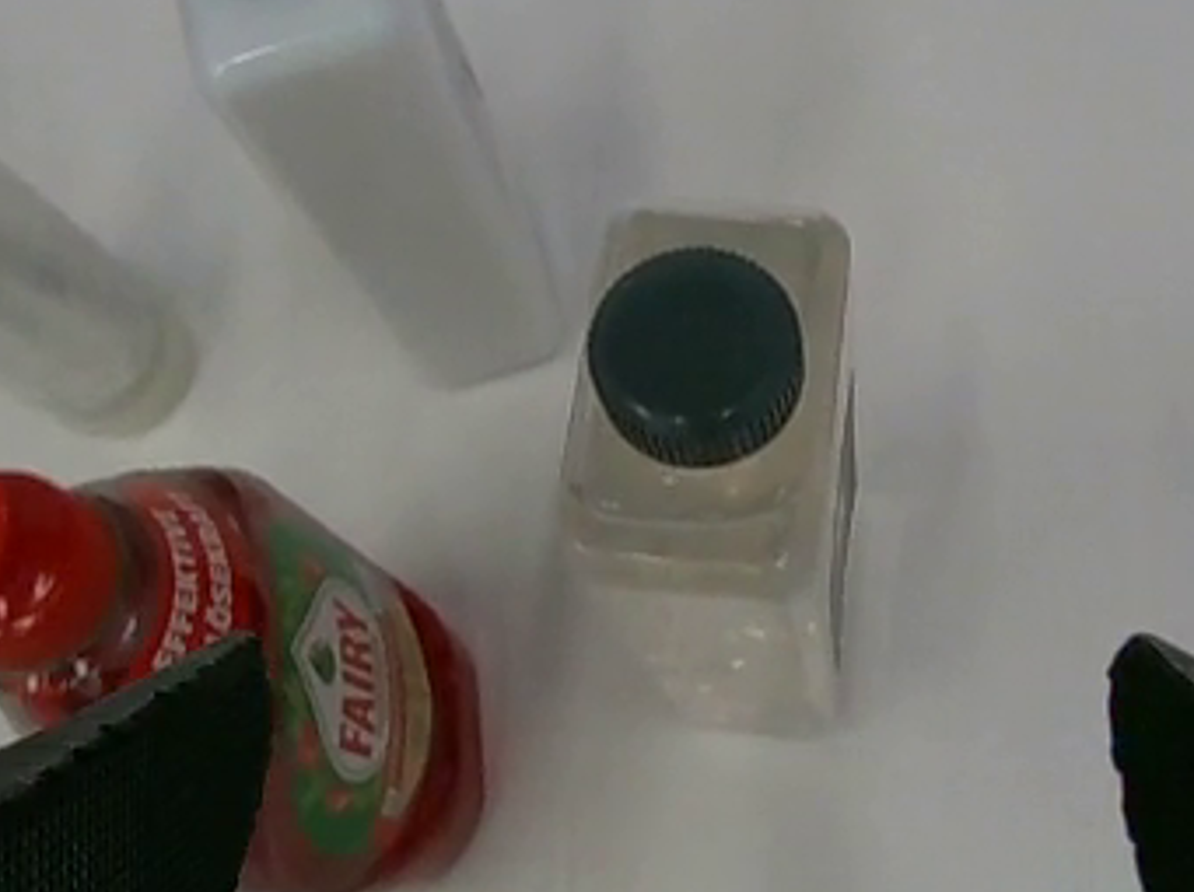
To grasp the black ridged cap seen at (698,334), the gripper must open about 3.5 centimeters.
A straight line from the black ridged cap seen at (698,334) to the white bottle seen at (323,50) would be 11.1 centimeters long.
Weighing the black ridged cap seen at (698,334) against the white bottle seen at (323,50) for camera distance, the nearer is the black ridged cap.
